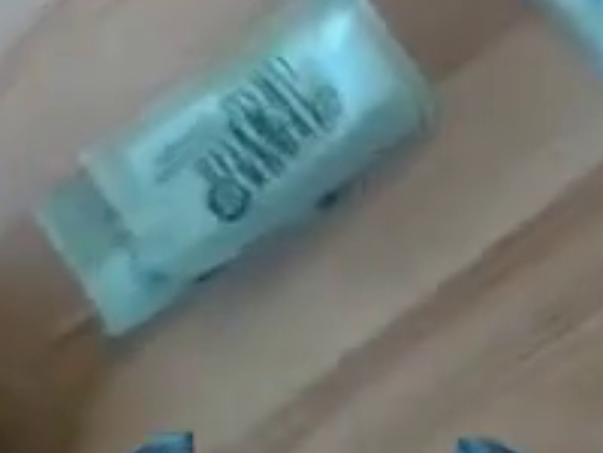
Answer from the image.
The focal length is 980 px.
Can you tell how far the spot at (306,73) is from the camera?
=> 20.3 cm
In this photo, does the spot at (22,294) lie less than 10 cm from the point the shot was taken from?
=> No
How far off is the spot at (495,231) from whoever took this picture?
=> 20.1 cm
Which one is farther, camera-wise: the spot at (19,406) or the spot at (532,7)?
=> The spot at (19,406)
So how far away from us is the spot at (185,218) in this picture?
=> 20.8 cm
